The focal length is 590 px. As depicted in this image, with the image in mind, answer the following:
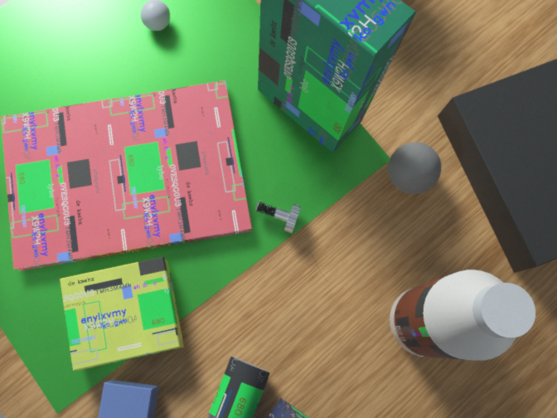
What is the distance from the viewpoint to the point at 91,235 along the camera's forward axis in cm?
47.7

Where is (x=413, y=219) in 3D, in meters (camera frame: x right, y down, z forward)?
(0.114, 0.009, 0.508)

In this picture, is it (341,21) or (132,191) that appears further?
(132,191)

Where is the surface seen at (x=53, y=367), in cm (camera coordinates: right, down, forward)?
(-18.1, 12.7, 46.4)

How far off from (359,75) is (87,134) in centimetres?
24.7

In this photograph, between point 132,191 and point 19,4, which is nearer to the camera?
point 132,191

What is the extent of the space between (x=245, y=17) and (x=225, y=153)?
13.6cm

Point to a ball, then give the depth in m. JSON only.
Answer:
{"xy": [155, 15], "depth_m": 0.511}

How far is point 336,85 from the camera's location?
16.07 inches

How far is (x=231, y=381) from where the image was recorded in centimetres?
44.1

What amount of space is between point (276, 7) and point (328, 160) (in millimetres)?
166

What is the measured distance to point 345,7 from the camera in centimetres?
35.0

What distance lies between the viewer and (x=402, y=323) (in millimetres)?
448

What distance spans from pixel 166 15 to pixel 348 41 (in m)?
0.228

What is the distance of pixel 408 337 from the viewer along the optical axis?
1.454 ft

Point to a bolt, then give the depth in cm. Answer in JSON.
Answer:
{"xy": [281, 214], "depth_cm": 48.5}

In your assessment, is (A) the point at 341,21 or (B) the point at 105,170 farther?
(B) the point at 105,170

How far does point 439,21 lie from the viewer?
552 mm

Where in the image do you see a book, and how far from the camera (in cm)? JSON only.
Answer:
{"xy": [123, 175], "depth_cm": 49.0}

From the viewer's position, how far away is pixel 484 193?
0.499 m

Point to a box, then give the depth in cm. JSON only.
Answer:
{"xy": [120, 313], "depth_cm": 44.8}
